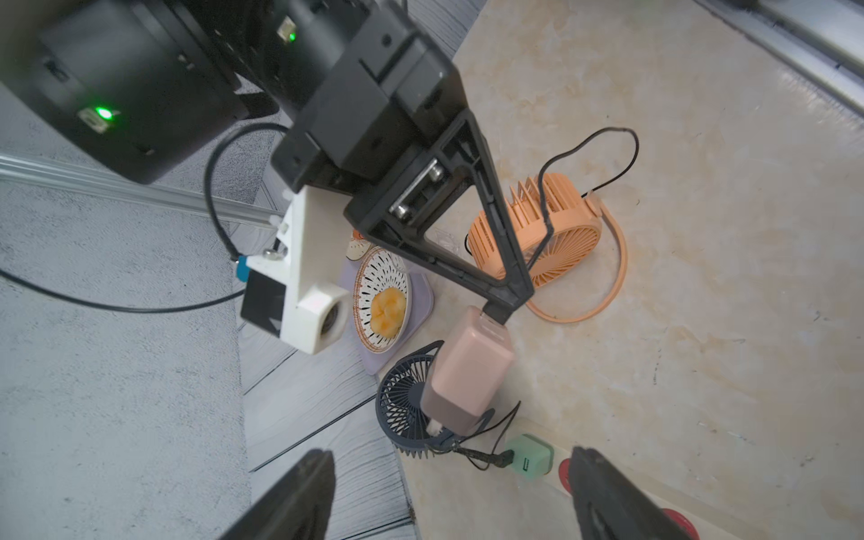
Which is safer from a crop that removes the top part of the photo, the power strip at (718,522) or the orange fan at (574,212)?
the power strip
Pulling a blind down over this picture from the top, which disappears first: the power strip at (718,522) or the orange fan at (574,212)?
the orange fan
Moving sideways at a steady speed, the power strip at (718,522) would exit the picture quickest by heading which way, right or left?
right
Would it be wrong to deny that the orange fan at (574,212) is to the right of the power strip at (718,522), from the camera's perspective?
no
Rotating the image by a half turn, which half holds the orange fan at (574,212), left or right?
left
